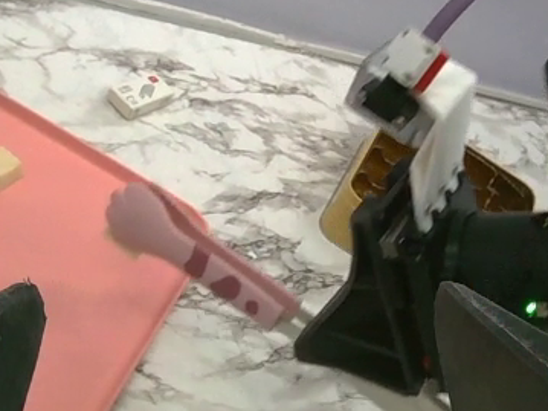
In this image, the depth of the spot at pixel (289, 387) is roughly 48.8 centimetres.
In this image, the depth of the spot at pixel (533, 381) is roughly 9.6 centimetres.
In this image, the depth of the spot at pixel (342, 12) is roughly 80.8 centimetres.
